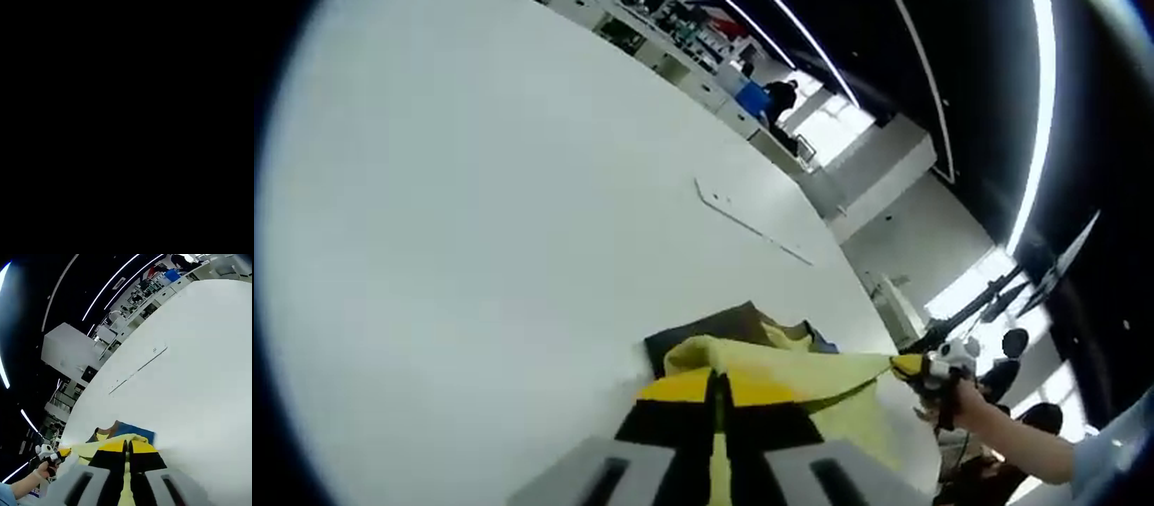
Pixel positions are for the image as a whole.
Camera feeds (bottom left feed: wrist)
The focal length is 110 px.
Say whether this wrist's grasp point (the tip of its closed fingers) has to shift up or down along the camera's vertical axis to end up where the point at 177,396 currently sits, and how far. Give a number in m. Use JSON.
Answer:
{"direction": "up", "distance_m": 0.039}

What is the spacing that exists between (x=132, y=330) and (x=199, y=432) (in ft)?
7.03

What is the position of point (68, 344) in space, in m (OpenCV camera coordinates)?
(-1.457, -0.914, 2.466)

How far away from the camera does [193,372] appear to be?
158 millimetres

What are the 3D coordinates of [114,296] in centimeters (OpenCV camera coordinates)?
(-62.1, -450.3, 471.8)

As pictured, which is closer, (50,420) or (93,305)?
(93,305)

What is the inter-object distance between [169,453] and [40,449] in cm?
47.7

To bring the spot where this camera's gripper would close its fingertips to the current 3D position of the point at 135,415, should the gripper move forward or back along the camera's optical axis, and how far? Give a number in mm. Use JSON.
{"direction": "forward", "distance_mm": 102}

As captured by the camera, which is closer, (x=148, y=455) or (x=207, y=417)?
(x=148, y=455)

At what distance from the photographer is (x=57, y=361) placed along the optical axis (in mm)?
2661

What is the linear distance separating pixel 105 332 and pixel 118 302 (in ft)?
14.95

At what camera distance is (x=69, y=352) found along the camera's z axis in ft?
7.93

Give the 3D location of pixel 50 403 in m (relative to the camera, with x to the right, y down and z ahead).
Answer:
(-3.977, 1.154, 4.735)

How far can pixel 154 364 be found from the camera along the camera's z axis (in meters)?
0.28

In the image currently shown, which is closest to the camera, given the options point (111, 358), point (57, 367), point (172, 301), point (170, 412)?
point (170, 412)

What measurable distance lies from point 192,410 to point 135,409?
13.5 centimetres

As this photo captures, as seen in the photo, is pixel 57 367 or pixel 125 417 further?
pixel 57 367

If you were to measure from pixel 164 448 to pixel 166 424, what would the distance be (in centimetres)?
3.8

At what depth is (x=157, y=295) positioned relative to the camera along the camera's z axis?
1496 millimetres

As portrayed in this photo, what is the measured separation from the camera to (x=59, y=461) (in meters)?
0.27

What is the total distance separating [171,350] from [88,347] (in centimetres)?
289.4

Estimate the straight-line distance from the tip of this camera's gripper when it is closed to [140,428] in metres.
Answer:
0.07

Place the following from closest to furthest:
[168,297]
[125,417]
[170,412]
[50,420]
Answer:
[170,412]
[125,417]
[168,297]
[50,420]

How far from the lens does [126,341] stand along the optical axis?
84.2 centimetres

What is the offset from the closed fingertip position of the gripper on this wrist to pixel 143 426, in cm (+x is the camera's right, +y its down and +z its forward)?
(2.0, 2.0, 6.4)

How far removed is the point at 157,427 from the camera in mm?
159

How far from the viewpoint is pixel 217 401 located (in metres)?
0.10
